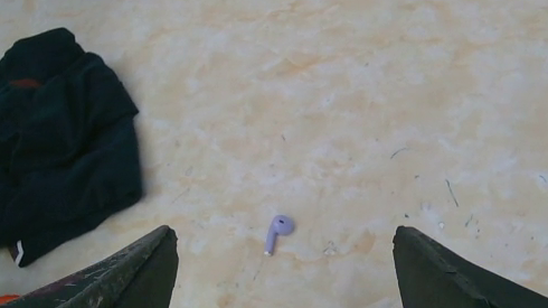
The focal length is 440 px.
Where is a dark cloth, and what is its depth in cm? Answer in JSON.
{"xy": [43, 162], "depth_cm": 38.6}
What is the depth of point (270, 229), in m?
0.344
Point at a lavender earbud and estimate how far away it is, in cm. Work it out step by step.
Pixel: (283, 226)
Edges: (265, 245), (289, 217)
Span in the image = √((289 - 265)² + (245 - 217)²) = 37 px
True span ≈ 2.8 cm
Depth = focal length · true span / span in the image = 440 · 2.8 / 37 = 33.3 cm
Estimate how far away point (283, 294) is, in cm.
31.8
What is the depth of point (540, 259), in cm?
29.1
